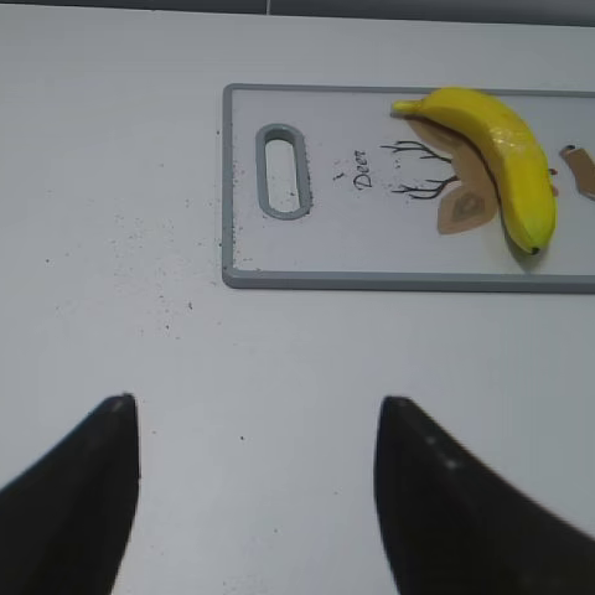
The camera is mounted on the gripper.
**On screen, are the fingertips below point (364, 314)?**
Yes.

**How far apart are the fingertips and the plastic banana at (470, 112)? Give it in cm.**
43.8 centimeters in a straight line.

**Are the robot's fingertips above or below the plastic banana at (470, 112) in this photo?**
In the photo, the robot's fingertips are below the plastic banana at (470, 112).

